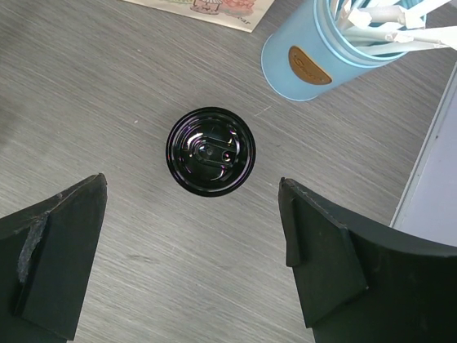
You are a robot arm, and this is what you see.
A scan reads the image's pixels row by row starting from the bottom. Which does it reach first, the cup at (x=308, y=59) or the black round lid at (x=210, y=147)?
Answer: the black round lid
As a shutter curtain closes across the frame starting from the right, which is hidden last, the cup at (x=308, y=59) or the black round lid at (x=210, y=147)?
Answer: the black round lid
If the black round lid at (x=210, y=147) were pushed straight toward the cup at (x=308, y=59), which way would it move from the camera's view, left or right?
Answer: right
